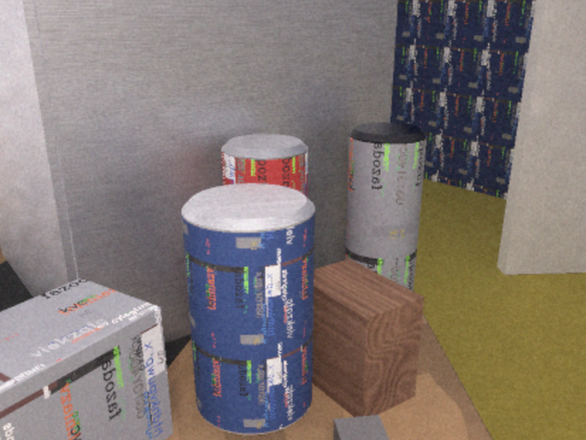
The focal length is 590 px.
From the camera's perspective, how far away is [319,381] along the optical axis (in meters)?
0.344

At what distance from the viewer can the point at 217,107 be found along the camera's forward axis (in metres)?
0.371

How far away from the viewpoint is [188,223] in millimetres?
278

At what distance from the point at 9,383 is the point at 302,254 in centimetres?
13.5

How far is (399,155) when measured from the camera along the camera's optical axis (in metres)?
0.384

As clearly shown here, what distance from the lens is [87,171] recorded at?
33.3 centimetres

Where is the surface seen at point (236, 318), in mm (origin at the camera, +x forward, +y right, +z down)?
(280, -27, 47)

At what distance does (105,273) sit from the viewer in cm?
35.6

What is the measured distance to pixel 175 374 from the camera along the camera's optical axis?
36.2 cm

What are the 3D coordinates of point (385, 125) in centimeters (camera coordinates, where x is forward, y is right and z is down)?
(41.4, 6.4, -6.5)

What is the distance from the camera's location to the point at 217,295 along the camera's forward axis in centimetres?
27.8

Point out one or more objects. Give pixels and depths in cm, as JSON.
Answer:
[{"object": "block", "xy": [365, 338], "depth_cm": 29.9}, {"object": "box", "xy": [2, 429], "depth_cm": 22.2}, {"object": "can", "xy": [385, 198], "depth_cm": 39.4}]
